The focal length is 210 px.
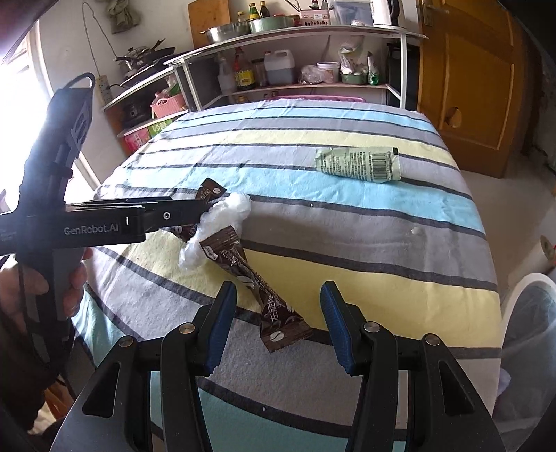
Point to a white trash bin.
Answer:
(528,333)

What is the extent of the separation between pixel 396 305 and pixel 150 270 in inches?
7.46

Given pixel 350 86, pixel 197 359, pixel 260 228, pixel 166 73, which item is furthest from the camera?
pixel 350 86

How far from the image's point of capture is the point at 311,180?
0.199 metres

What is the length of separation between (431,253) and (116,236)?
0.201 m

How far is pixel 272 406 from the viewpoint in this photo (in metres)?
0.087

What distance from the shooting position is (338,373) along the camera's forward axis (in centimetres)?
9.4

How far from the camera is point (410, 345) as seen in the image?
6.5cm

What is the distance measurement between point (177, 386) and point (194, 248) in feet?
0.330

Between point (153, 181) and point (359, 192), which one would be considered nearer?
point (359, 192)

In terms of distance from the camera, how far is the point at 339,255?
142 mm

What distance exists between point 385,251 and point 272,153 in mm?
174

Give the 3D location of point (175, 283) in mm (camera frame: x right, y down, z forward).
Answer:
(-78, 38, 149)

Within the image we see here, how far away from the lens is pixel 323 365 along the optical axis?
9.9 cm

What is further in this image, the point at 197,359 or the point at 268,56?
the point at 268,56

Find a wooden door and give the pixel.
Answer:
(466,70)

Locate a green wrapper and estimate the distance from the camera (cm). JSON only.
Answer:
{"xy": [358, 164], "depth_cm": 17.9}

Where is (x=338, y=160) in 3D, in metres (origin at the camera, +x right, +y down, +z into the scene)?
(0.058, -0.069, 0.187)

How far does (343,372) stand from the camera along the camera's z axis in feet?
0.307

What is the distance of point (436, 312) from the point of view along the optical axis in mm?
100
